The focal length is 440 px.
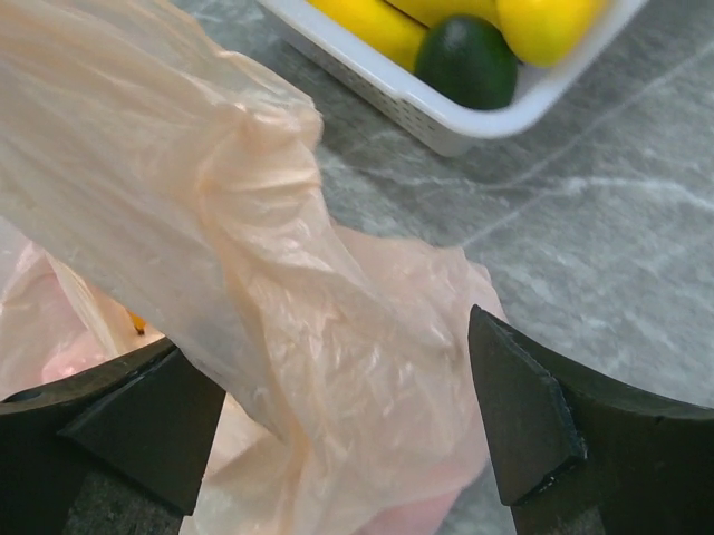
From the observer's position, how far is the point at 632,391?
82 millimetres

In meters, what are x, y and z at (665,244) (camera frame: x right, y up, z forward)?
(0.216, 0.015, 0.313)

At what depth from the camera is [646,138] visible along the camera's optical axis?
33.7 centimetres

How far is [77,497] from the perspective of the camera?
0.233ft

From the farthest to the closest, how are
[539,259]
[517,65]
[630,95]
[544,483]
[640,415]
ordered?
[630,95]
[539,259]
[517,65]
[544,483]
[640,415]

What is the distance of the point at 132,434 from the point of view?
86 millimetres

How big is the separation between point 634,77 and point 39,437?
1.415 ft

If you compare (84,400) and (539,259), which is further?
(539,259)

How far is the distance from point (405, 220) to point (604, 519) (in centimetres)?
26.4

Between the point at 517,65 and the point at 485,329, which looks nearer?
the point at 485,329

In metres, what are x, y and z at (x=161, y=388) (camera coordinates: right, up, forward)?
(-0.046, -0.027, 0.097)

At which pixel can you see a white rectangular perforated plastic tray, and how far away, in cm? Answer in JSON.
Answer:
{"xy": [445, 117], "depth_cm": 22.5}

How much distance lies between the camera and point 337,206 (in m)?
0.325

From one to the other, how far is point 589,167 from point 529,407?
29.1 centimetres

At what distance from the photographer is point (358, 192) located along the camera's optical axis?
0.329m

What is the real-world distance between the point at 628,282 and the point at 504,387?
245mm

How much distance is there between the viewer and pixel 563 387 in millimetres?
83

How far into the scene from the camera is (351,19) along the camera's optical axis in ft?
0.856
